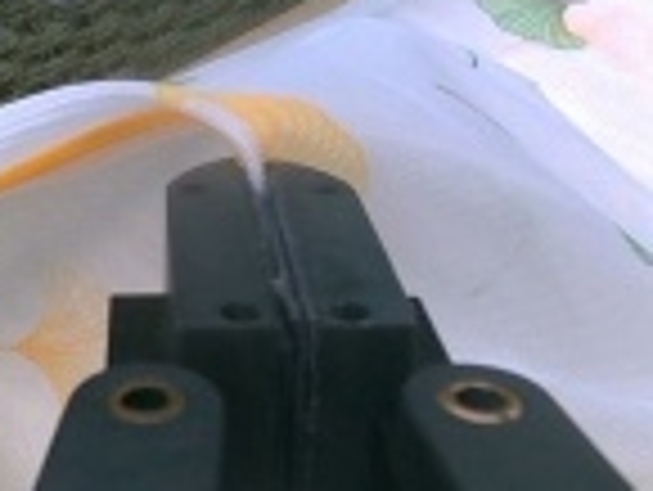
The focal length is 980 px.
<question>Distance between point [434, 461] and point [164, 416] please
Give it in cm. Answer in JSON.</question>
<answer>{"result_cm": 2}</answer>
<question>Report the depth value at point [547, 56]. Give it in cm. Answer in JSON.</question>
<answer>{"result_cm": 36}</answer>
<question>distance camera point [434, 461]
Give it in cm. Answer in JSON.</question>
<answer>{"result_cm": 7}</answer>
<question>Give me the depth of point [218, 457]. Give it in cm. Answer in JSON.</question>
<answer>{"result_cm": 7}</answer>
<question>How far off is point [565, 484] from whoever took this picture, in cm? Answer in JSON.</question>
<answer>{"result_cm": 7}</answer>
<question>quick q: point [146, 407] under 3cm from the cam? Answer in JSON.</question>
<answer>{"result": false}</answer>
